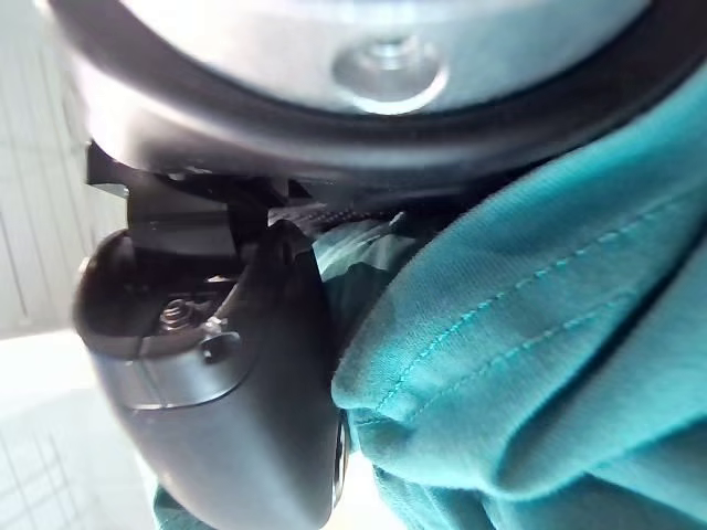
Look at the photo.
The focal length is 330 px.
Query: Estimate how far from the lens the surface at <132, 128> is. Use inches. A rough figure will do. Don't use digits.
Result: two inches
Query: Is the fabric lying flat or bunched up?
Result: Bunched up in folds
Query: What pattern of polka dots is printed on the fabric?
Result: No polka dots; it's plain with stitched seams
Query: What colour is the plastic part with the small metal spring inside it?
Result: Black
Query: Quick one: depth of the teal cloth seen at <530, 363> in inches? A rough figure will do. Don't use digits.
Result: two inches
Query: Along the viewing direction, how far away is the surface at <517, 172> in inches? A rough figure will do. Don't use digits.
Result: two inches
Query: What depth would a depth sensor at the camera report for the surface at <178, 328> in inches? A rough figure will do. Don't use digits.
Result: two inches
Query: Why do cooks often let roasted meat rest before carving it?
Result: Resting helps the meat hold on to its juices when it is cut.
